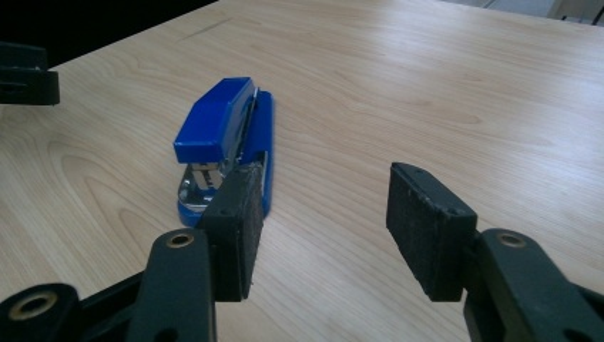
How much extra distance from the camera does pixel (x=557, y=29) have compared with pixel (x=193, y=150)?
[a] 56.4 cm
[b] 11.4 cm
[c] 33.1 cm
[d] 19.4 cm

d

From pixel (x=71, y=81), how far is pixel (x=271, y=70)?
[a] 21.4 cm
[b] 12.5 cm

a

Checking: how far is pixel (x=406, y=29) from my camera right now?
[a] 37.4 cm
[b] 66.3 cm

a

Where along the depth axis is pixel (x=271, y=70), counting from the camera?
[a] 32.0 cm
[b] 15.2 cm
[c] 67.6 cm
[d] 7.2 cm

a

dist pixel (x=194, y=59) to pixel (x=406, y=29)?
[a] 14.4 cm
[b] 25.4 cm

b

